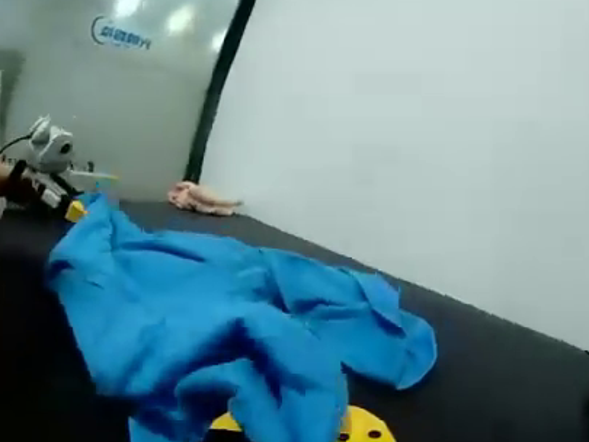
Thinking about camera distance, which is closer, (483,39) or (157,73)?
(483,39)

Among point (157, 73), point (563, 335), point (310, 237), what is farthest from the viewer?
point (157, 73)

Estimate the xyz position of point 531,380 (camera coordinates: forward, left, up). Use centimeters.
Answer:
(23.2, -26.7, -16.9)

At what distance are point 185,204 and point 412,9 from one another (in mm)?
811

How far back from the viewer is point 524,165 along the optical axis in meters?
0.467

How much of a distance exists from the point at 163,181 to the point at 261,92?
504 mm

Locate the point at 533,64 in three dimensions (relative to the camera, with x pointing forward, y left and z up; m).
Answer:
(0.442, -0.493, 0.354)

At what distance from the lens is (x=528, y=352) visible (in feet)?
1.032

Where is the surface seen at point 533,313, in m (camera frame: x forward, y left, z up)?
(0.432, -0.451, -0.160)

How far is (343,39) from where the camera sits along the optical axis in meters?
0.773

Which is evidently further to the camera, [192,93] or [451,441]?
[192,93]

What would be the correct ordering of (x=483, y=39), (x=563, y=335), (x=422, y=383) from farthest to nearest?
(x=483, y=39) > (x=563, y=335) > (x=422, y=383)

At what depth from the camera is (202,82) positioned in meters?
1.106

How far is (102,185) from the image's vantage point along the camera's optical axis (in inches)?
23.79

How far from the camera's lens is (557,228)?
41.5 cm

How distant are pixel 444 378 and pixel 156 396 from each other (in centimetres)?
23.6

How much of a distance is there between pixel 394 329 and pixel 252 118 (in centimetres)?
90.2

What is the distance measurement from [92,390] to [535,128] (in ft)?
2.386

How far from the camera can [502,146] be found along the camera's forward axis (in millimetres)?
498

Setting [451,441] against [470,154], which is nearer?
[451,441]

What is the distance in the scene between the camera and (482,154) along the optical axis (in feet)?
1.730

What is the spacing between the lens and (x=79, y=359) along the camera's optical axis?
0.477 feet

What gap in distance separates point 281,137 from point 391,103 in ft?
1.155
